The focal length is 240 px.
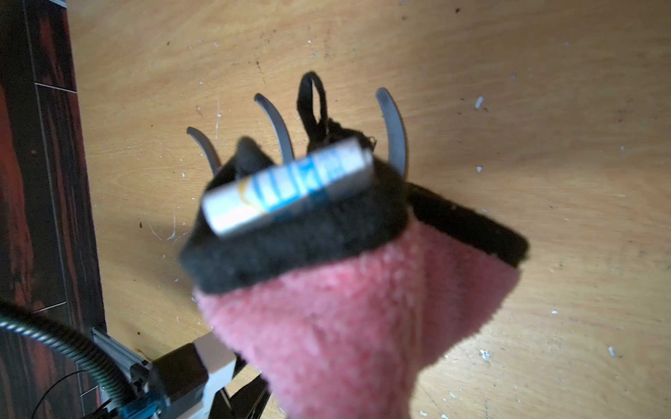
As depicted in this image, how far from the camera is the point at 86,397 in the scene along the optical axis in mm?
604

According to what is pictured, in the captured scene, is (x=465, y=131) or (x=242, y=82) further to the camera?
(x=242, y=82)

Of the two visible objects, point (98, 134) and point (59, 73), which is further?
point (59, 73)

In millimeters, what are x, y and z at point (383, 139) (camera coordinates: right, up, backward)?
(40, 57, -209)

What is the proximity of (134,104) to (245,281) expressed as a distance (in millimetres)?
515

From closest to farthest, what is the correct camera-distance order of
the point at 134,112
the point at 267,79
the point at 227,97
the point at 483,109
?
the point at 483,109
the point at 267,79
the point at 227,97
the point at 134,112

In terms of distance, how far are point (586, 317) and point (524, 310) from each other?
1.33 inches

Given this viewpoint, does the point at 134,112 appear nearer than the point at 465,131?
No

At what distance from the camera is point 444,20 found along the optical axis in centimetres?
18.0

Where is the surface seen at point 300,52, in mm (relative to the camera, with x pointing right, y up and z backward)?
(-39, 149, -241)

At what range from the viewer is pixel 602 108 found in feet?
0.476

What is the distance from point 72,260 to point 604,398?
2.991 ft

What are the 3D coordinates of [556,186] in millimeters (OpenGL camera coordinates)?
(148, 13, -159)

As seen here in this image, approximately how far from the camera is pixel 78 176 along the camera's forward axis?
1.847 feet

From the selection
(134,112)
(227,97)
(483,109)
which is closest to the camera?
(483,109)

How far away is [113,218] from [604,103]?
71.8cm

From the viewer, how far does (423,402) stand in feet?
0.712

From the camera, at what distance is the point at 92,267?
1.944 ft

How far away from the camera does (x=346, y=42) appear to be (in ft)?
0.711

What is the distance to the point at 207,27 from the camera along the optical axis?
301mm

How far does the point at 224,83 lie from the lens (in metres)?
0.297

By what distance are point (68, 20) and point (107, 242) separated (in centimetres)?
44.3

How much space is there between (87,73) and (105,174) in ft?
0.623
